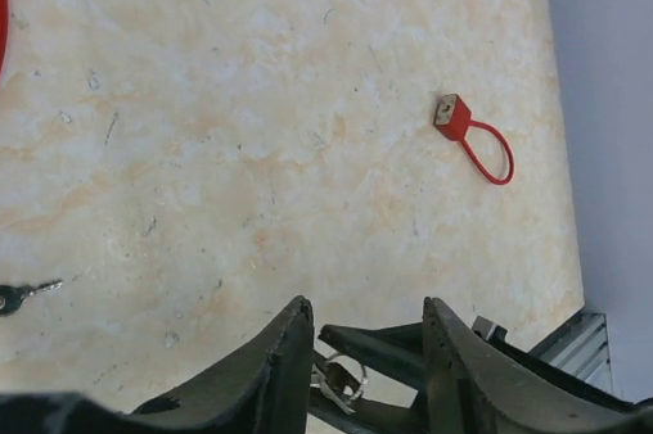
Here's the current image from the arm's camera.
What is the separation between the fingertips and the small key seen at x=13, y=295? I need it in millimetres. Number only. 184
